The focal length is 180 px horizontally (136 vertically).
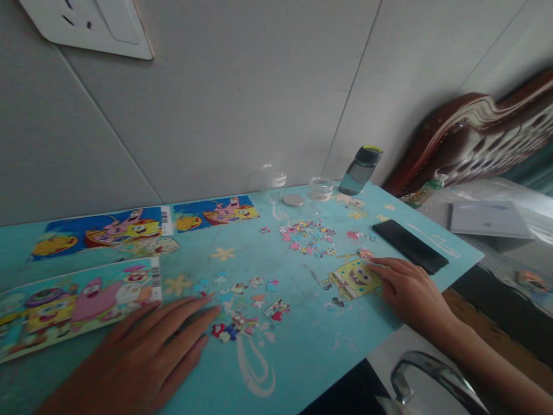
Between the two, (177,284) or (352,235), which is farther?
(352,235)

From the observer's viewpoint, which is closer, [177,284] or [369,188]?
[177,284]

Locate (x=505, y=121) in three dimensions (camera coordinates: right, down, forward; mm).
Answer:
(810, -412, 479)

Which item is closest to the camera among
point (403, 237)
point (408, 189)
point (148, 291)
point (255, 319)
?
point (255, 319)

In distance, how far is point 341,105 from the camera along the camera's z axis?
353 millimetres

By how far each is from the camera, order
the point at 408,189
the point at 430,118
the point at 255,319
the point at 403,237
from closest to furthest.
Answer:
the point at 255,319 → the point at 403,237 → the point at 430,118 → the point at 408,189

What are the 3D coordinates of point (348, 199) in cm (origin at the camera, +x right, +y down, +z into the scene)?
(20.6, -3.0, 47.8)

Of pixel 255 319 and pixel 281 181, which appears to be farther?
pixel 281 181

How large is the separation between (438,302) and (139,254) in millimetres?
440

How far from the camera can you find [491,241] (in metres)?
0.525

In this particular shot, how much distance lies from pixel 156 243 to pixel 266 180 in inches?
9.20

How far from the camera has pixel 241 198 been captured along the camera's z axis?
0.454 metres

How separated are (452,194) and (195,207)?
1215 millimetres

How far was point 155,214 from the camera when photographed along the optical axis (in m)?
0.391

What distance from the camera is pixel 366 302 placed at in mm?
256

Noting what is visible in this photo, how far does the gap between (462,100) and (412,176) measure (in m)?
0.320

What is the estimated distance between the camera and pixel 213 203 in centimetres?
43.7

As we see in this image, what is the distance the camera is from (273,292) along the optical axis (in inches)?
10.77

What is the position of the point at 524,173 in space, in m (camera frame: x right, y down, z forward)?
(1.900, -0.349, 1.008)

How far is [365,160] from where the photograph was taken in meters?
0.412

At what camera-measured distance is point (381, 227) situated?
388mm

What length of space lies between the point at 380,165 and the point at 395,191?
0.217 metres

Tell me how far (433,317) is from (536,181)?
6.782 ft
